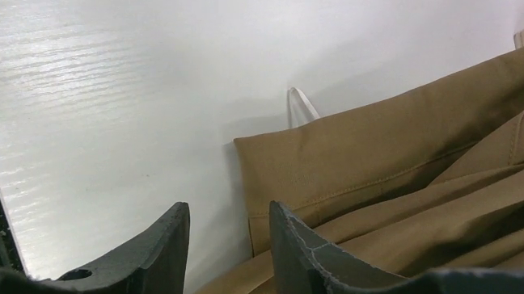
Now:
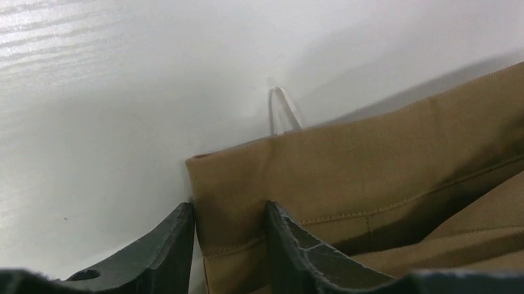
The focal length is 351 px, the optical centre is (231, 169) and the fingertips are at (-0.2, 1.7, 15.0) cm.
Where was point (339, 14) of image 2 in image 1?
[340, 35]
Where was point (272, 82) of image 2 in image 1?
[288, 84]
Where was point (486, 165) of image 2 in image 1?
[470, 140]
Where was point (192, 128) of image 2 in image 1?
[230, 116]
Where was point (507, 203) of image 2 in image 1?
[481, 156]
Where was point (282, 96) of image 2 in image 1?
[297, 94]
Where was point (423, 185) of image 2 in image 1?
[422, 155]
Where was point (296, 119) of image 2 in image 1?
[309, 110]
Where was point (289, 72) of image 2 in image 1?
[302, 75]
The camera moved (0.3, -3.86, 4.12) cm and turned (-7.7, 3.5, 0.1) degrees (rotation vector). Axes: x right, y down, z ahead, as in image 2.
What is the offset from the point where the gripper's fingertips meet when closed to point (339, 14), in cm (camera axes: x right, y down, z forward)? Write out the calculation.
Same point in image 1: (340, 35)
Lens distortion: small
Without the rotation = (340, 35) rotated by (7.7, -3.5, -0.1) degrees = (323, -20)
Parallax in y = -20 - 14 = -34 px
Pixels from centre = -20 - 169 = -189 px
Depth = (focal length × move down - pixels from centre × move ahead) / parallax = (351 × (-3.86) - (-189) × 4.12) / (-34) = (-1354.86 - (-778.68)) / (-34) = -576.18 / (-34) = 16.9 cm
Right of the camera = (x - centre x) × depth / focal length = (339 - 231) × 16.9 / 351 = 5.2 cm
Down from the camera = (y - centre y) × depth / focal length = (14 - 169) × 16.9 / 351 = -7.5 cm
From the fingertips = (right, down, depth) - fingertips = (5.2, -7.5, 16.9) - (-0.2, 1.7, 15.0) = (5.4, -9.2, 1.9) cm
Would closing now pinch that exact spot? no
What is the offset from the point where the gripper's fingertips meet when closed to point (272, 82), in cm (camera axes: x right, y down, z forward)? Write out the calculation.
Same point in image 1: (288, 84)
Lens distortion: small
Without the rotation = (288, 84) rotated by (7.7, -3.5, -0.1) degrees = (268, 33)
Parallax in y = 33 - 82 = -49 px
Pixels from centre = 33 - 169 = -136 px
Depth = (focal length × move down - pixels from centre × move ahead) / parallax = (351 × (-3.86) - (-136) × 4.12) / (-49) = (-1354.86 - (-560.32)) / (-49) = -794.54 / (-49) = 16.2 cm
Right of the camera = (x - centre x) × depth / focal length = (272 - 231) × 16.2 / 351 = 1.9 cm
Down from the camera = (y - centre y) × depth / focal length = (82 - 169) × 16.2 / 351 = -4.0 cm
From the fingertips = (right, down, depth) - fingertips = (1.9, -4.0, 16.2) - (-0.2, 1.7, 15.0) = (2.1, -5.7, 1.2) cm
Would closing now pinch that exact spot? no
